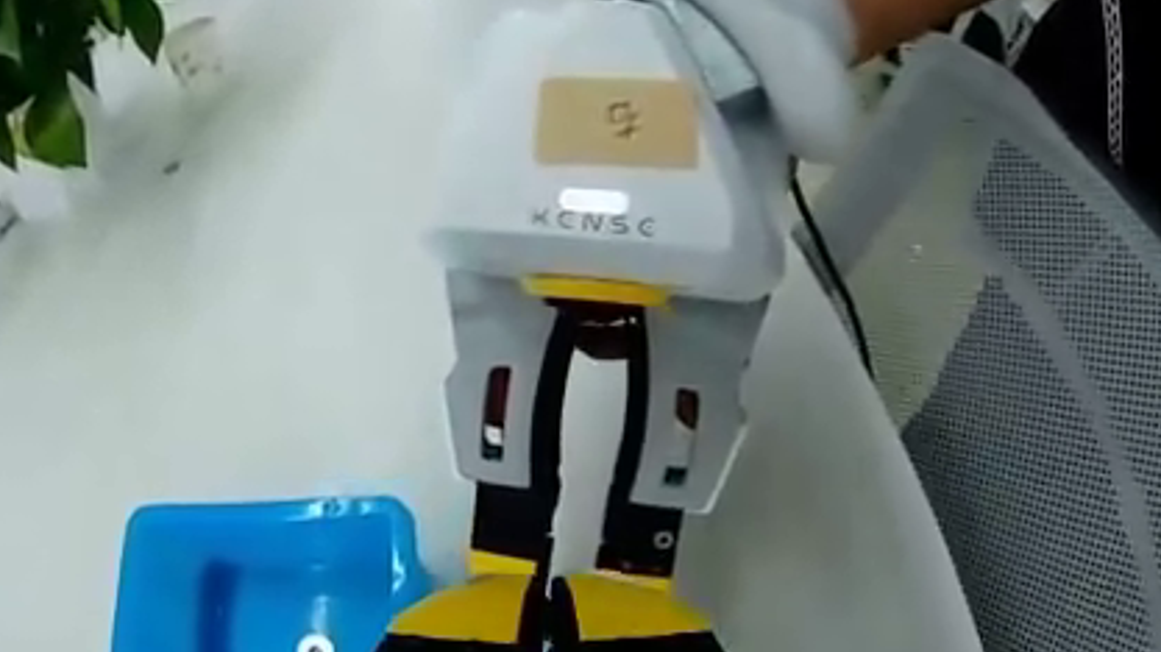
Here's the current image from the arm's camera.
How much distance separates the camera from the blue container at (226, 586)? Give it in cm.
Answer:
~21.1 cm
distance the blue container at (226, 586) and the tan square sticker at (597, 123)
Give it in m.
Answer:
~0.244 m
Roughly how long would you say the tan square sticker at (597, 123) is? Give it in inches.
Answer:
~1.0 in
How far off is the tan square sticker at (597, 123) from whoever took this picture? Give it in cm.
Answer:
~8.8 cm
